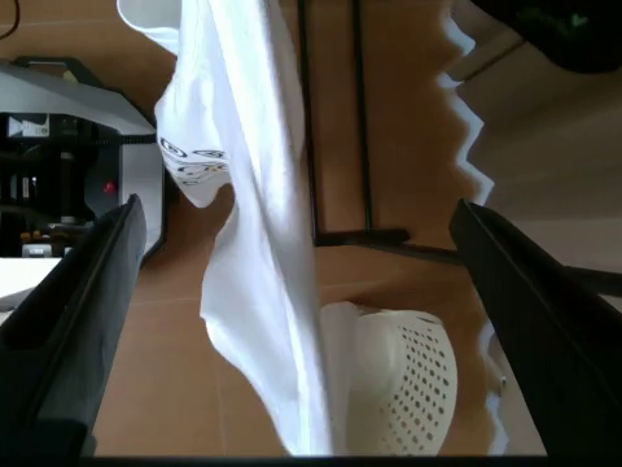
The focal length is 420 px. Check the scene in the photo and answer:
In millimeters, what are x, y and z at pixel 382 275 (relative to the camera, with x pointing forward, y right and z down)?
(1179, 195, 115)

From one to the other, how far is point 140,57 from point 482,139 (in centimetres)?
96.5

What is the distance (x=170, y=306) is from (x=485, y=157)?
95.9 cm

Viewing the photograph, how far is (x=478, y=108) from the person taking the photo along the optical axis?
3.989 ft

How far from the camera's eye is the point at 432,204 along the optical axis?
1206mm

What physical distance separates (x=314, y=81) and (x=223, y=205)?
414 mm

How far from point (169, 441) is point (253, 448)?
229 millimetres

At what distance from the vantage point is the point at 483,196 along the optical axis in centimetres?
123.5

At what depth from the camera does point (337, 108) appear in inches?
45.20

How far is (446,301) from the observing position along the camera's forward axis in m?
1.20

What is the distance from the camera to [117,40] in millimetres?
1054

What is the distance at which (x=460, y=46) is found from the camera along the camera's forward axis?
46.99 inches

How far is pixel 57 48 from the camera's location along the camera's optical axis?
3.371 feet

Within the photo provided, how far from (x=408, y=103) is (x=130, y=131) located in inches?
29.11

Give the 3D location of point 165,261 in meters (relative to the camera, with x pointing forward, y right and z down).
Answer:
(1.067, -0.380, 0.072)

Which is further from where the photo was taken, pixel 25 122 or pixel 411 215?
pixel 411 215

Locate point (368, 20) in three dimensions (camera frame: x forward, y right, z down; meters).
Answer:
(1.150, 0.155, -0.578)

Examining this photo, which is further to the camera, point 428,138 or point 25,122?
point 428,138

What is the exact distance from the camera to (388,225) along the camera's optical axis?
1.19 meters

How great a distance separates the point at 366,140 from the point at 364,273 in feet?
1.19
